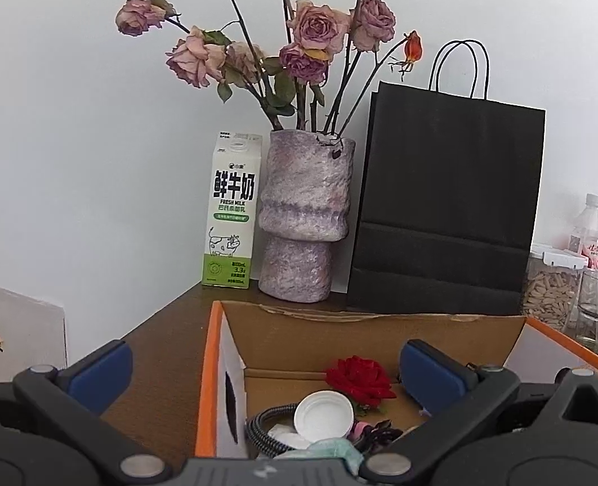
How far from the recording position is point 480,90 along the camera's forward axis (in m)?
0.611

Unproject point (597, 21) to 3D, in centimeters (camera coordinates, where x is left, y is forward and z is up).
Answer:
(-56.9, 55.7, 40.7)

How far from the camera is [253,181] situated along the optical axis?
0.608 meters

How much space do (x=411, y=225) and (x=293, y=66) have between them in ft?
0.863

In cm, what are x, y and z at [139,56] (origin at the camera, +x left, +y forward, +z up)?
(29.1, 68.9, 34.8)

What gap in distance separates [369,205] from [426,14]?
1.159 feet

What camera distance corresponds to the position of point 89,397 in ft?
0.333

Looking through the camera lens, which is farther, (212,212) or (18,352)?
(18,352)

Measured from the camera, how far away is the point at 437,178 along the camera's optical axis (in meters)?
0.556

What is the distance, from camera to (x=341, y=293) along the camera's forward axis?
0.667 meters

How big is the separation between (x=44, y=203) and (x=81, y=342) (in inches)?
12.21

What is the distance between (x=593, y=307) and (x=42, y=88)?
1.094 metres

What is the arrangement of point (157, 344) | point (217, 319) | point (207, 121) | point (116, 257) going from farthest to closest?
point (116, 257) → point (207, 121) → point (157, 344) → point (217, 319)

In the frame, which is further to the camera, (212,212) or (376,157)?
(212,212)

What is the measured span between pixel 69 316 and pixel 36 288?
109 millimetres

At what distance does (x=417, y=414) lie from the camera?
328 mm

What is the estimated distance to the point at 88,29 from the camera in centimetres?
69.4

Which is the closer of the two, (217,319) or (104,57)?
(217,319)

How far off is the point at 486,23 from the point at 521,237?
0.367 meters

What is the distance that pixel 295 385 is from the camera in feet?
1.185

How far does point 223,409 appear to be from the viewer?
221 millimetres

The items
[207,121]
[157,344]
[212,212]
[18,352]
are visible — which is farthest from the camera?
[18,352]

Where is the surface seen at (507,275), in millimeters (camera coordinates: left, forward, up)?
(-298, 549, -47)
